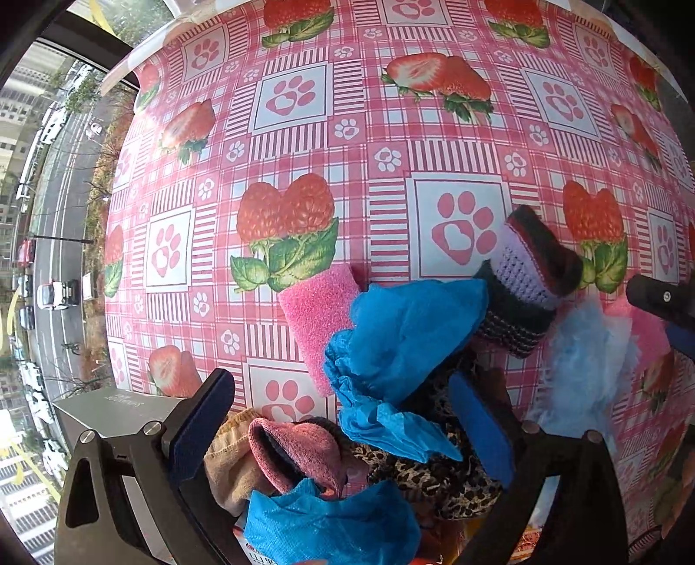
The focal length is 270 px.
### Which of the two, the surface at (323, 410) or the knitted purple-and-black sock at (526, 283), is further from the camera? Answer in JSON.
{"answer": "surface at (323, 410)"}

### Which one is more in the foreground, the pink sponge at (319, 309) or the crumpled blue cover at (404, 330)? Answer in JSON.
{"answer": "crumpled blue cover"}

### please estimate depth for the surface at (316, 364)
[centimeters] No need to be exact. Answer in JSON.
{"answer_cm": 15}

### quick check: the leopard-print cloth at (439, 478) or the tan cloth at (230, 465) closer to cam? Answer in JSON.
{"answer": "leopard-print cloth"}

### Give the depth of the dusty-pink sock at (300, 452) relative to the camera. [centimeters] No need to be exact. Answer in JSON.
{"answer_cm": 13}

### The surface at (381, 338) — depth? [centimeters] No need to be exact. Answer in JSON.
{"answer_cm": 11}

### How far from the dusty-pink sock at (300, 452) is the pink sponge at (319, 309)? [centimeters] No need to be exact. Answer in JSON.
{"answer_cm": 8}

